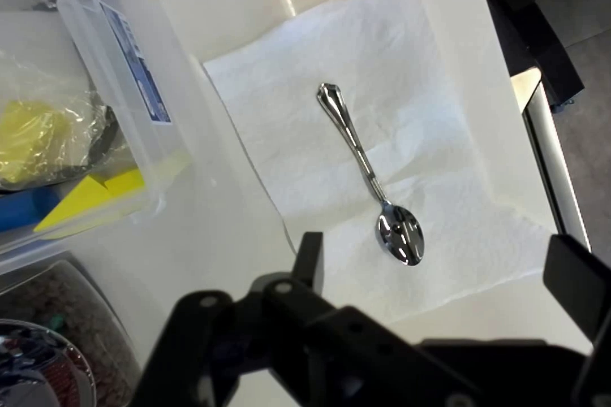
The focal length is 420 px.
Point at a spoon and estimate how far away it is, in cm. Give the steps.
Position in the image: (399, 226)
Opposite edges: (321, 85), (417, 263)
Size in the image = sqrt((417 - 321)^2 + (263 - 85)^2) = 202 px
Real size ≈ 17.4 cm
Depth = focal length * real size / size in the image = 420 * 17.4 / 202 = 36.2 cm
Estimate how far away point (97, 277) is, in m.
0.395
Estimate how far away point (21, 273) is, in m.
0.382
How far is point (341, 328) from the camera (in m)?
0.091
